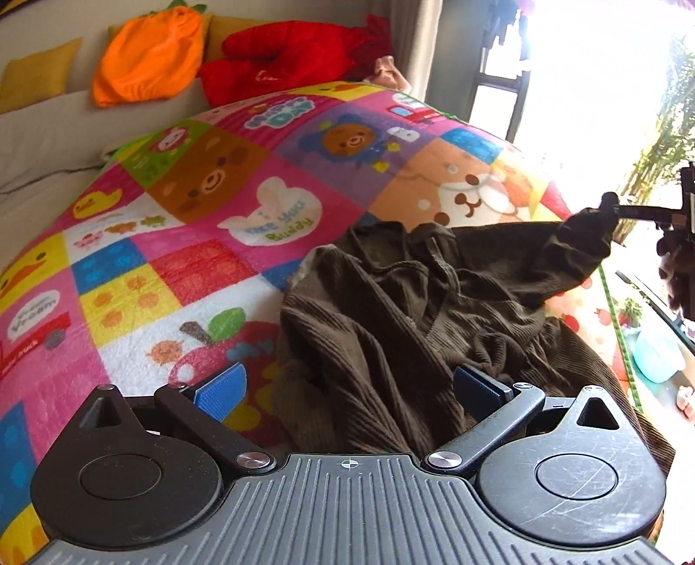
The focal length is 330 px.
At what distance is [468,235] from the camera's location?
0.39m

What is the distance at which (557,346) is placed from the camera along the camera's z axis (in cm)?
28.7

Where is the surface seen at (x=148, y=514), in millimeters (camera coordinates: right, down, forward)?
(-36, 41, 39)

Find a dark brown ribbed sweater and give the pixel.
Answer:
[413,313]

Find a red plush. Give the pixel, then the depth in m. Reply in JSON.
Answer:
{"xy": [287, 48], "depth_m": 0.704}

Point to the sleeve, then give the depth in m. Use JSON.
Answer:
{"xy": [578, 244], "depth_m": 0.334}

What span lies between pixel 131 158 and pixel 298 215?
0.49m

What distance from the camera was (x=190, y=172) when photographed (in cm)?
52.5

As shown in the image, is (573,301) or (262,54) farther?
(262,54)

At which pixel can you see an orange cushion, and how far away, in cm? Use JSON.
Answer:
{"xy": [148, 52], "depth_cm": 65.5}

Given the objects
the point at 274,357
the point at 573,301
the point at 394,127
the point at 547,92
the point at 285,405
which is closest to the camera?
the point at 285,405

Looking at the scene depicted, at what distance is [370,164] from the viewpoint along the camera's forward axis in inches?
18.02

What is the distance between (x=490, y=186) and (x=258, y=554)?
19.31 inches

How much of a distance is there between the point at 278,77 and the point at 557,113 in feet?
7.50

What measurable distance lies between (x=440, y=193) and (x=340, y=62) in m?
0.59

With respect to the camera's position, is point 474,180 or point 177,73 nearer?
point 474,180

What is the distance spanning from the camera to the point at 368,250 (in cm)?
38.5

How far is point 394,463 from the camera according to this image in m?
0.06

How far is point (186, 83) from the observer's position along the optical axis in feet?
2.41

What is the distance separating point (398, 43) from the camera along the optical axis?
73.5cm

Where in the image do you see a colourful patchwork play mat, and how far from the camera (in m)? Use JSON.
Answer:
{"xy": [196, 226], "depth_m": 0.433}

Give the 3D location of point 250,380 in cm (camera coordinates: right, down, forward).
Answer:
(-7.4, 7.1, 23.2)
